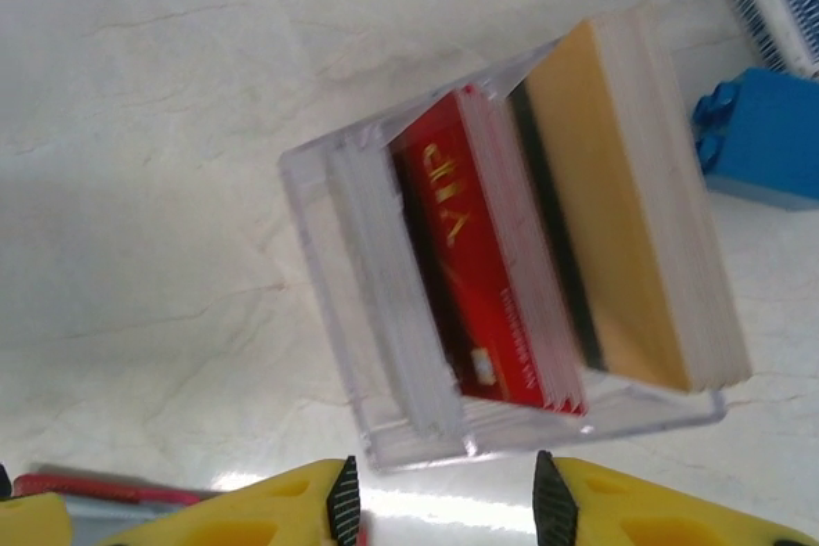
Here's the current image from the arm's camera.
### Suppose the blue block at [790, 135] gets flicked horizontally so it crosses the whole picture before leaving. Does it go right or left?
left

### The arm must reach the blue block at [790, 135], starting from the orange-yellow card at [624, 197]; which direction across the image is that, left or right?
right

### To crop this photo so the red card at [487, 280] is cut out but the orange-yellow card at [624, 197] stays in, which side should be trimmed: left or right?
left

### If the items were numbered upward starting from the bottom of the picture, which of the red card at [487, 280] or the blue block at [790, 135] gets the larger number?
the blue block

